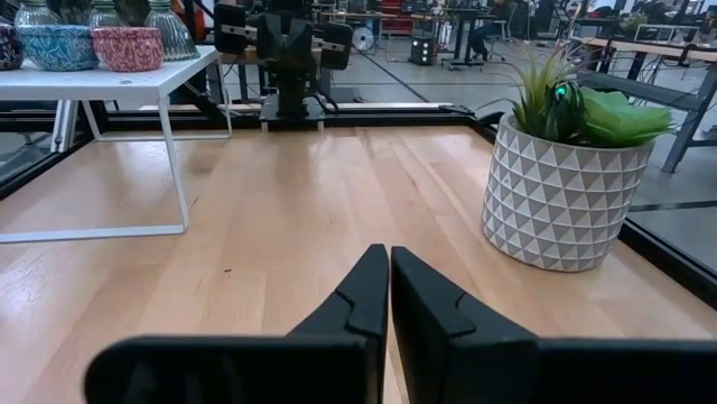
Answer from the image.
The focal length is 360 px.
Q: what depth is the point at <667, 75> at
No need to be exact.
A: About 3.3 meters.
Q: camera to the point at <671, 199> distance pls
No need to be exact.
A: It's 2.3 meters away.
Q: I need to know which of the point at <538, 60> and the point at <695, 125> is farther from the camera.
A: The point at <695, 125>, I'd say.
